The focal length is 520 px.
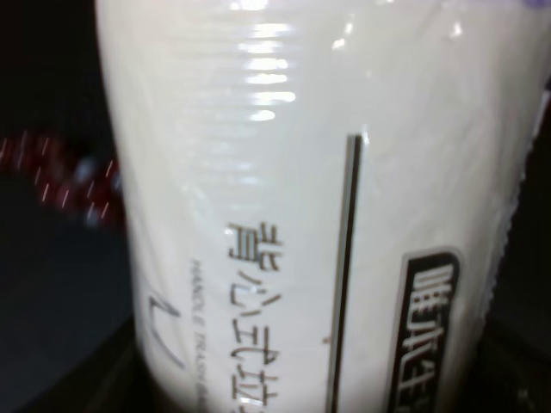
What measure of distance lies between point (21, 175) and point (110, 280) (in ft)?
0.364

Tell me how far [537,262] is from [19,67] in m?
0.419

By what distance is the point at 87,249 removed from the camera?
405 millimetres

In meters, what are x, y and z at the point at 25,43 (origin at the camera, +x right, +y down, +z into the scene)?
(-0.204, -0.131, 0.432)

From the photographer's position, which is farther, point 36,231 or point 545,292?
point 36,231

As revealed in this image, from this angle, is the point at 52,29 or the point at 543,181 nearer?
the point at 543,181

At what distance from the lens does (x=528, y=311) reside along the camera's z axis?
1.157 feet

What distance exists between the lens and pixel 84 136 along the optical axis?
0.408m

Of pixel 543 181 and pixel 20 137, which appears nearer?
pixel 543 181

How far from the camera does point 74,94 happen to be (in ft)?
1.372

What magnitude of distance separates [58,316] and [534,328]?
1.116ft

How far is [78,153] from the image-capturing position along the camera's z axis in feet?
1.295

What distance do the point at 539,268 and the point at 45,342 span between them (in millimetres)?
360

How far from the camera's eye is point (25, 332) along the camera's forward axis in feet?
1.328

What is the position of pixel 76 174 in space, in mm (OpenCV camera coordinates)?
(-144, -21, 382)

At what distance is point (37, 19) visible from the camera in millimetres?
434

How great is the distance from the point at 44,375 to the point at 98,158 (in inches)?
6.66

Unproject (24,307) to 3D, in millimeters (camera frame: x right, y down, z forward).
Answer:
(-193, 80, 407)

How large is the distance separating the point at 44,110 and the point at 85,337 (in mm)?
180

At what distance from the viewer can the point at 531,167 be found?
0.361 metres

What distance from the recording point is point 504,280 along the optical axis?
35.7cm
